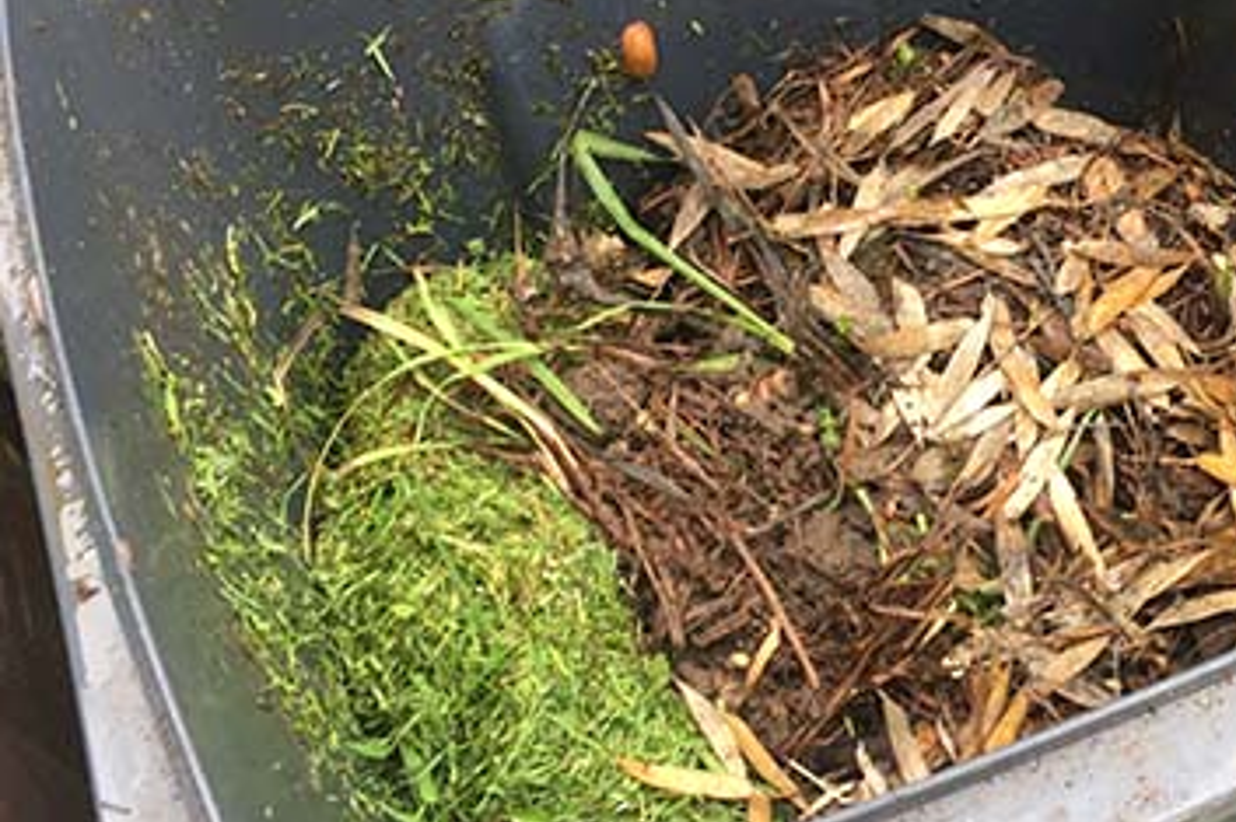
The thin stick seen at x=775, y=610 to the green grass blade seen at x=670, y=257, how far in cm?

15.4 cm.

